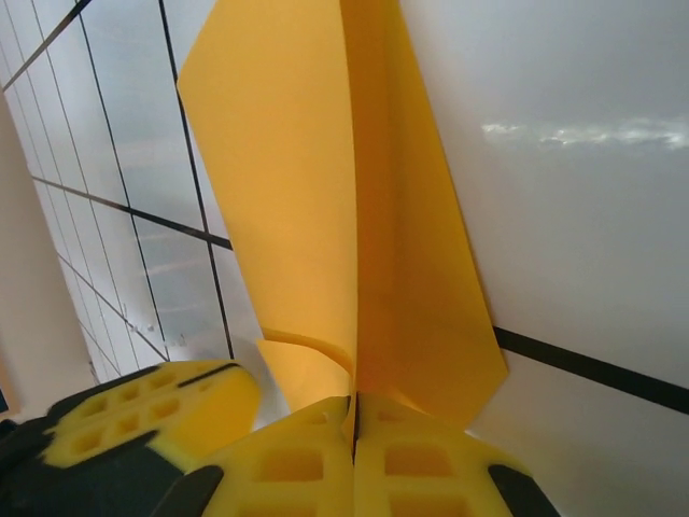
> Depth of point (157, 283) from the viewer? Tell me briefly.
Point (157, 283) sits about 23.9 centimeters away.
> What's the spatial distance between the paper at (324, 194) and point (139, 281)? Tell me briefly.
Best guess: 21.0 centimeters.
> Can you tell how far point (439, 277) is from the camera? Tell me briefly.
Roughly 8.4 centimeters from the viewpoint.
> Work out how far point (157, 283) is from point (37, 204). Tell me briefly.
It's about 45.3 centimeters.
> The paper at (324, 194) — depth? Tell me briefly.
That's 10.3 centimeters.
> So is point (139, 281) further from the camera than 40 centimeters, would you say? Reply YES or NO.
NO
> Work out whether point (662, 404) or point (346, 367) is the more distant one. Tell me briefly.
Farther: point (346, 367)
